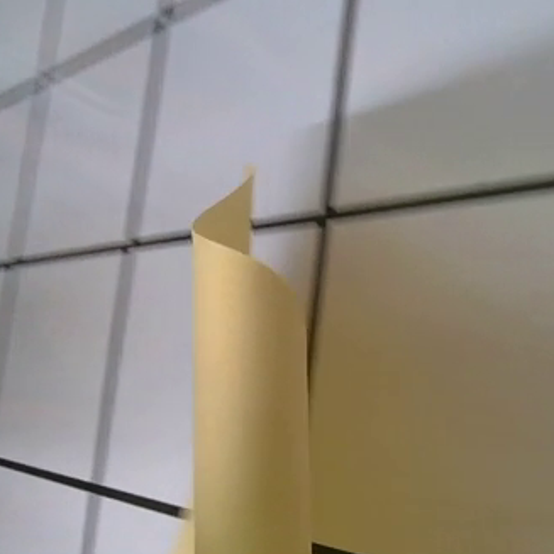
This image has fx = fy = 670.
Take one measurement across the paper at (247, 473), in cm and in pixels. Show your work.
True span: about 1.2 cm
Edge pixels: (195, 473), (309, 473)
Apparent span = 309 - 195 = 114 px
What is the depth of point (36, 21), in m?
0.367
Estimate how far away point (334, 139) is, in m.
0.209
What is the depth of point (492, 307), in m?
0.166
